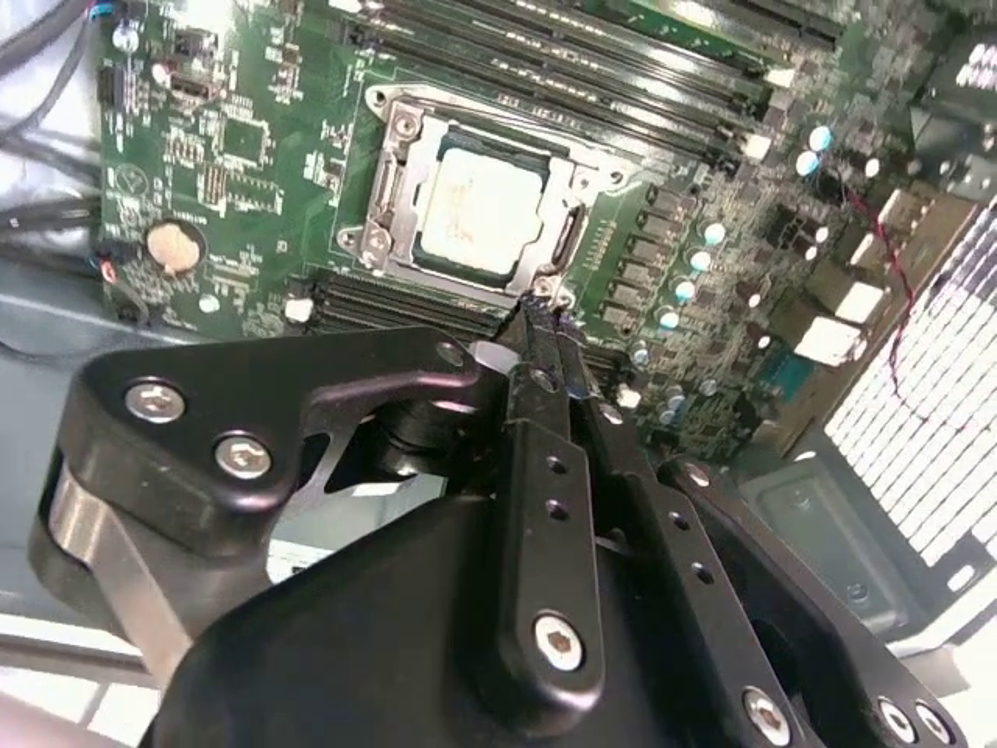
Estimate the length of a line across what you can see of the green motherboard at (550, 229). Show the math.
Real size ≈ 30.1 cm
Opposite edges: (103, 229), (845, 229)
Size in the image = 845 - 103 = 742 px
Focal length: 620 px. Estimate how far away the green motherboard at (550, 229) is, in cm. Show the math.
Distance from the camera = focal length * real size / size in the image = 620 * 30.1 / 742 = 25.2 cm
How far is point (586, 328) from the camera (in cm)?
27.5
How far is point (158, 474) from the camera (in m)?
0.064
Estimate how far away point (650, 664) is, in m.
0.073
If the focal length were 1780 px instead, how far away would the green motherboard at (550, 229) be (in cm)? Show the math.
Distance from the camera = focal length * real size / size in the image = 1780 * 30.1 / 742 = 72.2 cm
